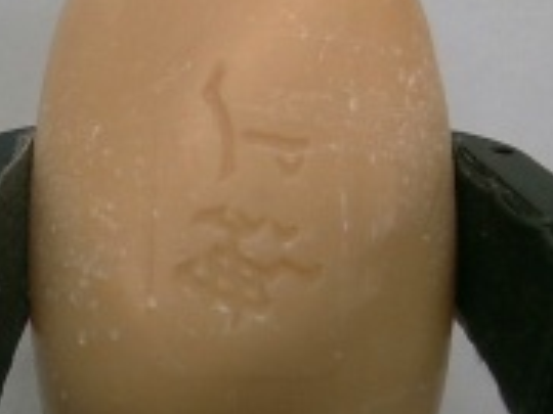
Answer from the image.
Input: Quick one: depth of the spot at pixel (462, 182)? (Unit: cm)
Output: 9.8 centimetres
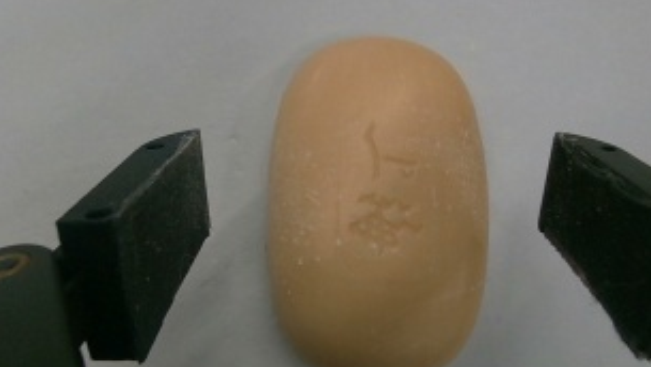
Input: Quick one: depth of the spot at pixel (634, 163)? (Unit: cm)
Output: 8.4 centimetres
